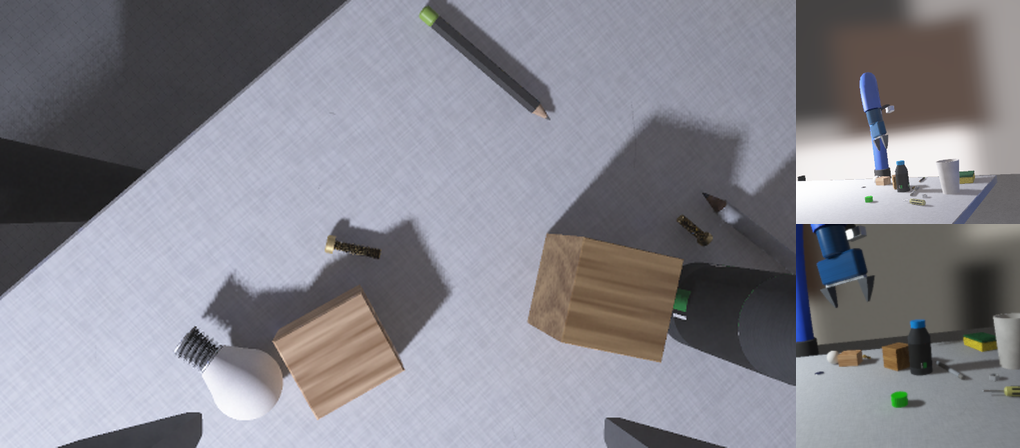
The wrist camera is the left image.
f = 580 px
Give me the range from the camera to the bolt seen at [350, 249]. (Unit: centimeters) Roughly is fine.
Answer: That's 29 centimeters.
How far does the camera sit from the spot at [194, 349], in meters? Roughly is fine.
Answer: Somewhere near 0.27 meters.
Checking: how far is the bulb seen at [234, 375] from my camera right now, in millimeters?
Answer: About 264 millimeters from the camera.
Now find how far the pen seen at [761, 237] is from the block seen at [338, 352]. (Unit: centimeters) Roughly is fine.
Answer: Straight line: 23 centimeters.
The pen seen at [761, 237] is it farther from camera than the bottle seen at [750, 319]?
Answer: Yes.
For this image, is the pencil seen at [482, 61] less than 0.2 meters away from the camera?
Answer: No.
